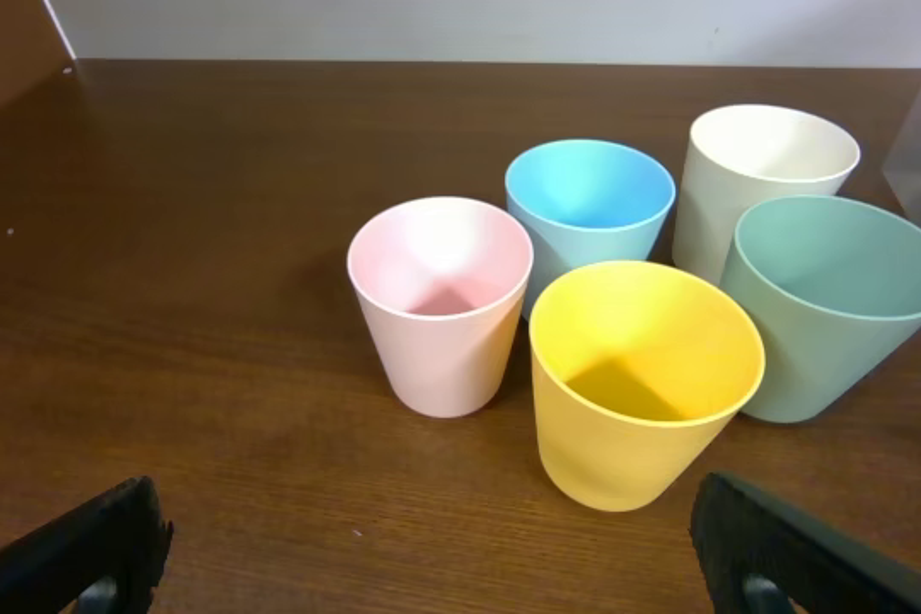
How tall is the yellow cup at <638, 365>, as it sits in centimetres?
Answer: 8.4 cm
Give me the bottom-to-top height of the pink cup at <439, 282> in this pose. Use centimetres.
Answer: 8.3 cm
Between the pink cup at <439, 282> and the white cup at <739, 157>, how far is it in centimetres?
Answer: 18.7 cm
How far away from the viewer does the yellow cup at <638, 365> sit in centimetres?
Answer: 24.1 cm
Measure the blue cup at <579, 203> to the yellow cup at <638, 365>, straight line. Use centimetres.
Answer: 10.1 cm
